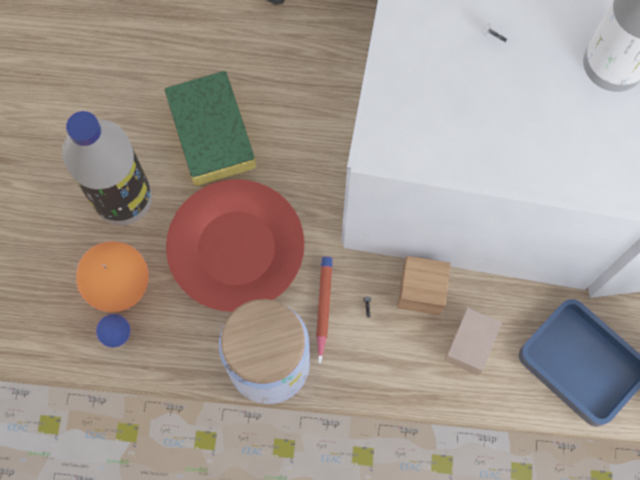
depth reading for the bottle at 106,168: 37in
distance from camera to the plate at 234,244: 42in
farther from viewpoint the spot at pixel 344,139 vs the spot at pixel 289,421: the spot at pixel 289,421
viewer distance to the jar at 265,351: 35in
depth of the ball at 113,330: 39in
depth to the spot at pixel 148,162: 43in
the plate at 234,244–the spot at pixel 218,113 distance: 6in
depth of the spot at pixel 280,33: 45in
